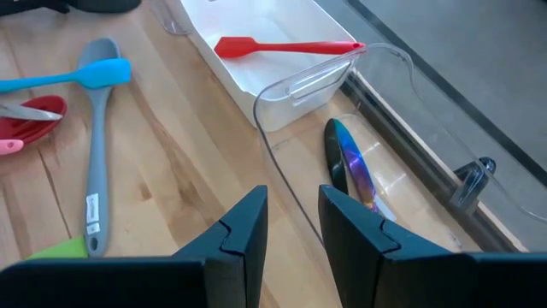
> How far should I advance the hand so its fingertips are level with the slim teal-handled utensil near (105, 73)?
24.7 cm
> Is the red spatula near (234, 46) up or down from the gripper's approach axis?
up
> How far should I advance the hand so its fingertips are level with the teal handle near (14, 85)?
24.6 cm
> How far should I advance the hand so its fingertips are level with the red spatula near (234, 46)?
29.8 cm
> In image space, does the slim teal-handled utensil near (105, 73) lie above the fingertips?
yes
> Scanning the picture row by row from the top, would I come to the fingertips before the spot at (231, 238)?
yes
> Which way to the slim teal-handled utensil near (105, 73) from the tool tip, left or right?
left
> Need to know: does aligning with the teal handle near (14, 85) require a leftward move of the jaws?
yes
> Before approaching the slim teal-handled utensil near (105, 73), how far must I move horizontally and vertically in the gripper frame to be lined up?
left: 21.0 cm and up: 2.7 cm
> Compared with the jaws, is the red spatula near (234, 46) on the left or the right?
left
